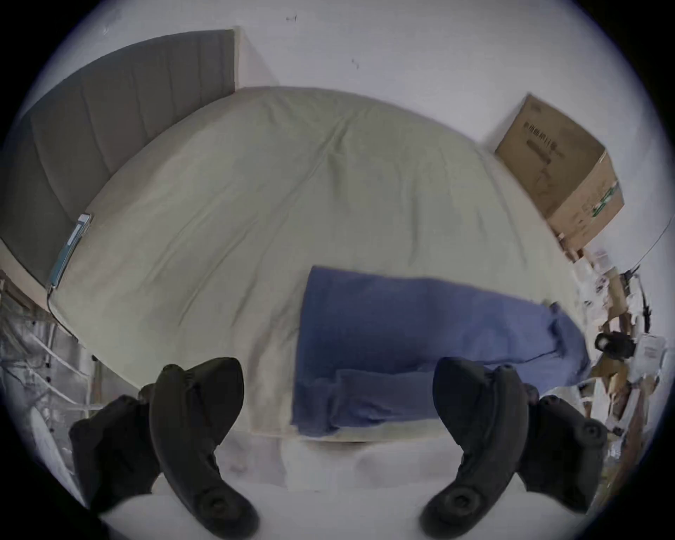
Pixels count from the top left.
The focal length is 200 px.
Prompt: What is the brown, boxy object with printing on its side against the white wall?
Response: A cardboard box

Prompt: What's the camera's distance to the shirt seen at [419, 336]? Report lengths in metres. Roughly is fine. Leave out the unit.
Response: 0.20

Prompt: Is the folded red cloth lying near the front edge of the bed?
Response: The folded cloth near the front edge is blue, not red.

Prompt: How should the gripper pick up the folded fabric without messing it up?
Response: Pinch the folded edge and lift slowly

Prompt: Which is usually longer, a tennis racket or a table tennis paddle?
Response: A tennis racket

